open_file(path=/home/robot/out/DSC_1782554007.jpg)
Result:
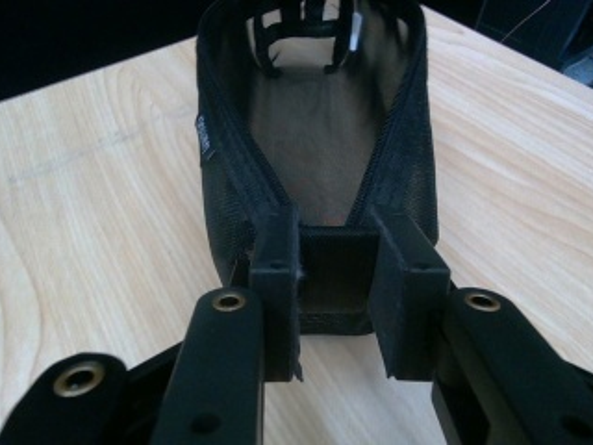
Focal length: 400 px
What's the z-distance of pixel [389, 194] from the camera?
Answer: 123 millimeters
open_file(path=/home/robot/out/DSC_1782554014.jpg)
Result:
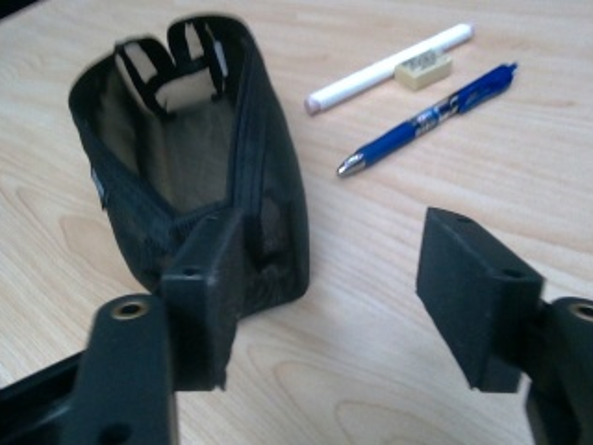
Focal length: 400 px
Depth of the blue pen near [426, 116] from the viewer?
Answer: 241 millimeters
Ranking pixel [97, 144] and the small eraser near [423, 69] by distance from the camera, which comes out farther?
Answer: The small eraser near [423, 69]
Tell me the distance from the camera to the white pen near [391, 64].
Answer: 285 millimeters
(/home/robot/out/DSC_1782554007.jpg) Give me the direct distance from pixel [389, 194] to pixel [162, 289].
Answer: 109 millimeters
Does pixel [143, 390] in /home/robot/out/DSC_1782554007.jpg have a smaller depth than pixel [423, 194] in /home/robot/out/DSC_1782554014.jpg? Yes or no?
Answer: Yes
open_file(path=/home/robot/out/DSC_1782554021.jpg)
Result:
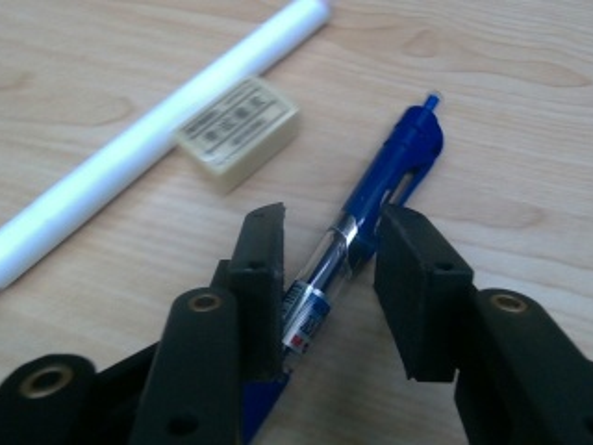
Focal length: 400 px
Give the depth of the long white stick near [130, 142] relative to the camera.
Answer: 117 millimeters
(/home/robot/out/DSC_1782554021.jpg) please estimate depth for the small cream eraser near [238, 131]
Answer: 117 millimeters
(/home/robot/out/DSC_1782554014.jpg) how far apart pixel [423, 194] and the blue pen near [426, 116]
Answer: 55 millimeters
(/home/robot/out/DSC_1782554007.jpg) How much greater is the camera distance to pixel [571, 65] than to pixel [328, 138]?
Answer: 1128 millimeters
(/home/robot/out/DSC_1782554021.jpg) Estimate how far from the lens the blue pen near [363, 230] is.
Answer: 95 millimeters
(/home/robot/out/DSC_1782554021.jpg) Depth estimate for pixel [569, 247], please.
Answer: 115 millimeters
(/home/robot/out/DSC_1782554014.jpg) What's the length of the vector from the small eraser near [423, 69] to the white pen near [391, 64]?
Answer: 24 millimeters
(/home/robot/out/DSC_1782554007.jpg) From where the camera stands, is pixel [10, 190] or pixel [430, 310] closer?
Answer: Pixel [430, 310]
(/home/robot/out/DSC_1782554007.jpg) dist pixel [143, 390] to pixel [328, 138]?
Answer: 187 millimeters
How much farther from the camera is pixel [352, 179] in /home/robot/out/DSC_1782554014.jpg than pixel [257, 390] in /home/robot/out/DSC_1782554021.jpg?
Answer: 149 millimeters
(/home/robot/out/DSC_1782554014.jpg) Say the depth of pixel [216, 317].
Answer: 73 millimeters
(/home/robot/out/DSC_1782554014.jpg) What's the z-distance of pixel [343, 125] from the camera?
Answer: 265 millimeters
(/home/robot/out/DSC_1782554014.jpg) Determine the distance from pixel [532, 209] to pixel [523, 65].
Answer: 133 millimeters
